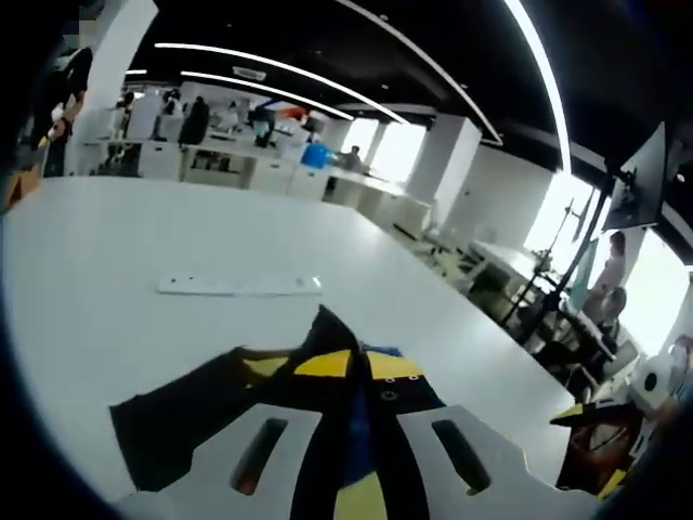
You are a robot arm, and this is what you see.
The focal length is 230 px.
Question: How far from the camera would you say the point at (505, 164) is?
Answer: 3961 mm

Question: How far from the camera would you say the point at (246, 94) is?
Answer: 4501 mm

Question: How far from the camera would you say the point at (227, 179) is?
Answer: 3441 mm

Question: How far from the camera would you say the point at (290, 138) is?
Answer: 2002 mm

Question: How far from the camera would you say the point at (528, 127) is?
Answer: 2694 mm

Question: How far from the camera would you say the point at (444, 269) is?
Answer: 2446 mm

